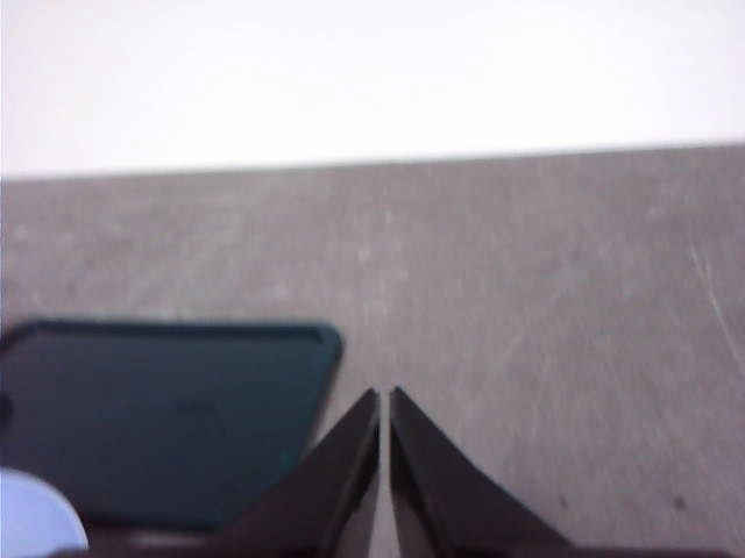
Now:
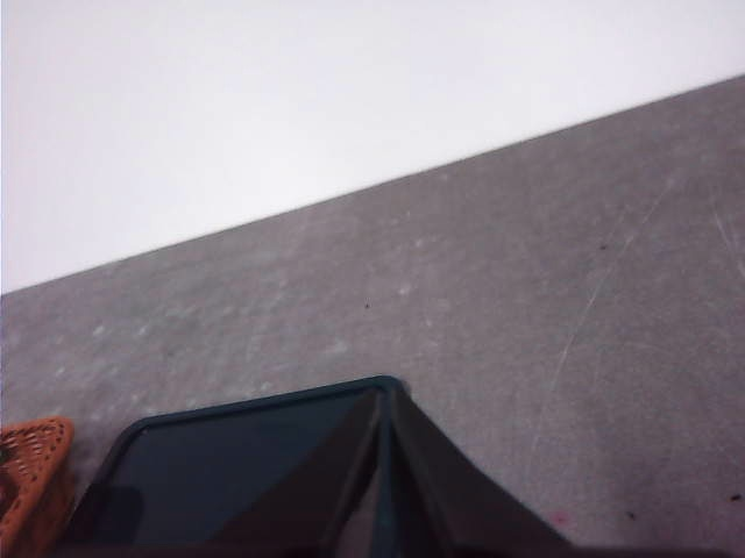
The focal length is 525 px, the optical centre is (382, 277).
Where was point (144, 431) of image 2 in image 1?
[36, 332]
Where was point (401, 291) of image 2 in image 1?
[359, 255]
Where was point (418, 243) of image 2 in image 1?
[388, 218]
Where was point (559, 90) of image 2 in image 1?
[559, 111]
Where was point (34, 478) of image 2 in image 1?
out of view
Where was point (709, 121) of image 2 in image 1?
[696, 172]
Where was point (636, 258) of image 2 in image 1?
[607, 269]
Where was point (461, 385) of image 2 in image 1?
[403, 348]
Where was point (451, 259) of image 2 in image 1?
[418, 237]
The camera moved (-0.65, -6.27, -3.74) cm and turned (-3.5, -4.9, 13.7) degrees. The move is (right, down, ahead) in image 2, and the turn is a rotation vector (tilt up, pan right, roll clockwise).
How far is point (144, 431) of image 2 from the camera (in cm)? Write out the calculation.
Same point in image 1: (36, 332)
Lens distortion: small
Corrected for the turn = (36, 332) rotated by (3.5, 4.9, -13.7) degrees = (117, 369)
Shift in y = 369 − 431 = -62 px
Pixels from centre = 369 − 277 = 92 px
Depth = (focal length × move down − pixels from centre × move ahead) / shift = (525 × (-6.27) − 92 × (-3.74)) / (-62) = (-3291.75 − (-344.08)) / (-62) = -2947.67 / (-62) = 47.5 cm
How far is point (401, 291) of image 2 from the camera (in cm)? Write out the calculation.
Same point in image 1: (359, 255)
Lens distortion: small
Corrected for the turn = (359, 255) rotated by (3.5, 4.9, -13.7) degrees = (395, 224)
Shift in y = 224 − 291 = -67 px
Pixels from centre = 224 − 277 = -53 px
Depth = (focal length × move down − pixels from centre × move ahead) / shift = (525 × (-6.27) − (-53) × (-3.74)) / (-67) = (-3291.75 − 198.22) / (-67) = -3489.97 / (-67) = 52.1 cm
